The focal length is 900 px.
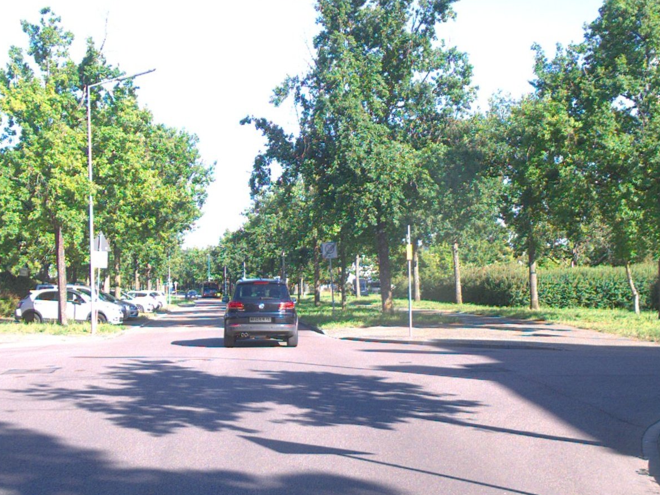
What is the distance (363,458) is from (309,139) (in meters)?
28.3

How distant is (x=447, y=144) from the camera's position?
35276 mm

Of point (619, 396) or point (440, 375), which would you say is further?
point (440, 375)

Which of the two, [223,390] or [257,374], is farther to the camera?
[257,374]

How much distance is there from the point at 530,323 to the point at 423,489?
913 inches

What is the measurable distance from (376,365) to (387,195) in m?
14.7

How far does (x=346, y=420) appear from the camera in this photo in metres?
9.65

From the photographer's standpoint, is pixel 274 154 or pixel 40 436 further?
pixel 274 154

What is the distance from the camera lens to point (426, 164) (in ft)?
103

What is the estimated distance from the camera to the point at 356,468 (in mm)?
7178

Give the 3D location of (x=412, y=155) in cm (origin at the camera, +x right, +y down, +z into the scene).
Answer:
(283, -300, 3133)

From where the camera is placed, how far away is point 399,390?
12.3 metres

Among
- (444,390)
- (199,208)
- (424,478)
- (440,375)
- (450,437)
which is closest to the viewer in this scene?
(424,478)

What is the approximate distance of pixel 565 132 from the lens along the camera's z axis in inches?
1033

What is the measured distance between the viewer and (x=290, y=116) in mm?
32616

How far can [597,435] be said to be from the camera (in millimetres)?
8757

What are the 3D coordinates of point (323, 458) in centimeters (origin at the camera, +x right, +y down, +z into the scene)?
(-5, 172, 768)

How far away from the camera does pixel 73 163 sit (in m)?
30.8

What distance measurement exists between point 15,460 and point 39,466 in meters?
0.50

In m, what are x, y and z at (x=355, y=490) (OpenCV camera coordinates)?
(0.18, 1.66, 6.42)

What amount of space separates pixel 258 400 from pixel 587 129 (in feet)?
62.5

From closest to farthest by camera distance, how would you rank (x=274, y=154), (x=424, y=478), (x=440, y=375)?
1. (x=424, y=478)
2. (x=440, y=375)
3. (x=274, y=154)

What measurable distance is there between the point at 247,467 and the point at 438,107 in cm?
2746
